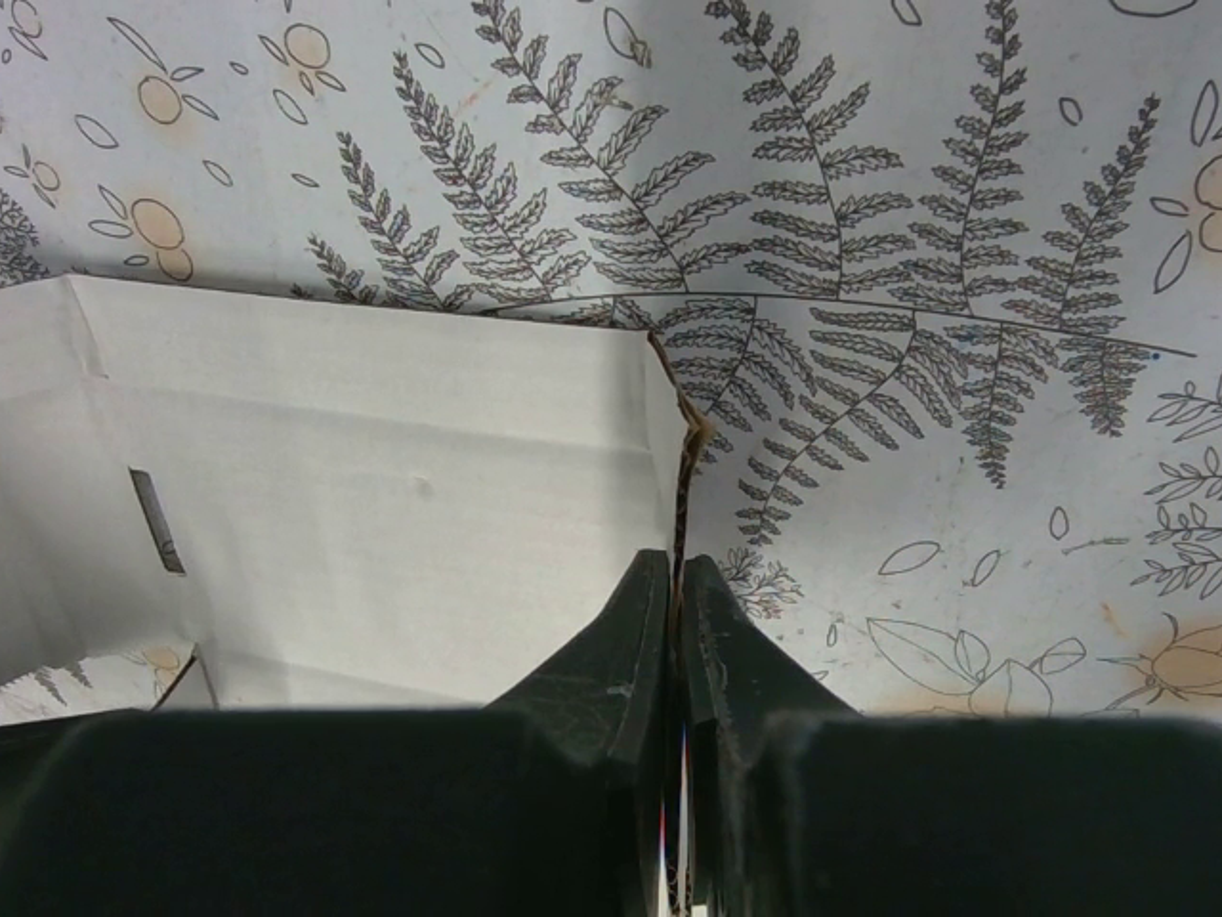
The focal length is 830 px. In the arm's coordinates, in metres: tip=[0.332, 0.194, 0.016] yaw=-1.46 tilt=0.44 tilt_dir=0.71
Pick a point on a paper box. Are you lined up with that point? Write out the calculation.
Paper box: pixel (338, 491)
Where the gripper would land: (695, 530)
Gap right in the picture ≈ -0.078 m
Gap up in the picture ≈ -0.001 m
Picture right, in the arm's axes = (cos(yaw), sin(yaw)) = (cos(-1.46), sin(-1.46)) = (0.111, -0.994)
Picture up, in the arm's axes = (-sin(yaw), cos(yaw)) = (0.994, 0.111)
Move = gap right * picture right + gap up * picture up = -0.078 * (0.111, -0.994) + (-0.001) * (0.994, 0.111) = (-0.010, 0.077) m
Goal = tip + move = (0.332, 0.194) + (-0.010, 0.077) = (0.322, 0.271) m
Distance to move = sqrt((-0.010)^2 + 0.077^2) = 0.078 m
Lined up (within 0.02 m)? 0.078 >= 0.02, so no
